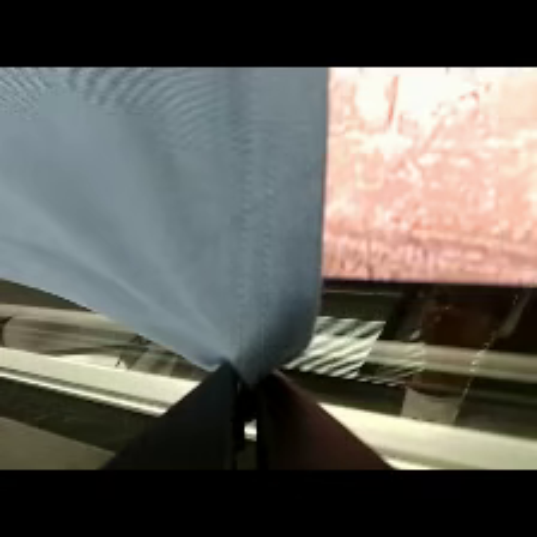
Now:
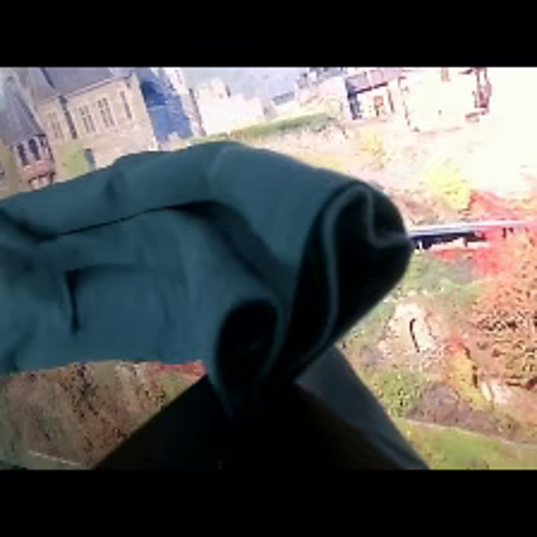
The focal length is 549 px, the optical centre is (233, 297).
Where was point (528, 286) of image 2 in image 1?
out of view
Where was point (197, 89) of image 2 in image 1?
out of view
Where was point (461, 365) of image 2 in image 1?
out of view
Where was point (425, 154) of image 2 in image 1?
out of view
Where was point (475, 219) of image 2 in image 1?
out of view
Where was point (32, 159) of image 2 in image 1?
out of view
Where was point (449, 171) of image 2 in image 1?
out of view
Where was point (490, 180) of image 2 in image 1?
out of view
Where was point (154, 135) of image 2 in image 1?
out of view
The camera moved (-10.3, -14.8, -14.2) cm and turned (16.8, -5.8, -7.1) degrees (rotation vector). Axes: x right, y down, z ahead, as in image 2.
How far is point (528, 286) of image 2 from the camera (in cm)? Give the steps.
In image 1: out of view, so can't triangulate
Depth ≈ 29.8 cm
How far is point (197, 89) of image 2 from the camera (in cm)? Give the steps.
In image 1: out of view, so can't triangulate
Depth ≈ 38.2 cm
